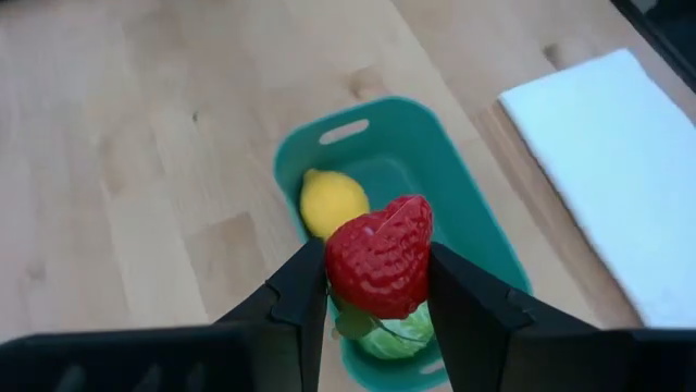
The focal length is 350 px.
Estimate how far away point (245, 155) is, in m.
0.268
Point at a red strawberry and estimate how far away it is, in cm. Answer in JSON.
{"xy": [377, 246], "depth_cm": 9.2}
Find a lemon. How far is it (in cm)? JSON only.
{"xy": [334, 201], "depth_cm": 21.3}
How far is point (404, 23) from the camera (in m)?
0.310
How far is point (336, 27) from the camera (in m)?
0.308
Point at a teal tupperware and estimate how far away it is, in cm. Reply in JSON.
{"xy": [399, 158], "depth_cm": 25.9}
